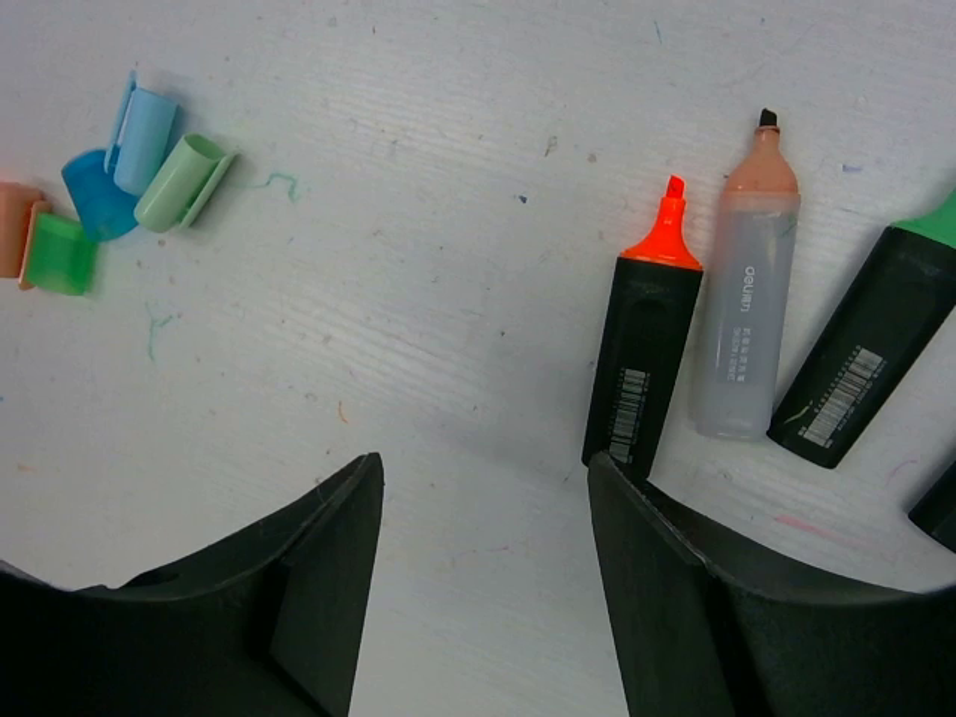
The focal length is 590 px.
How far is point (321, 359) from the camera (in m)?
0.237
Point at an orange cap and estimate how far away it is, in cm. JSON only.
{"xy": [662, 247], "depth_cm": 18.5}
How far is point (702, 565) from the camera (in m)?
0.078
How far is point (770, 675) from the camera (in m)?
0.055
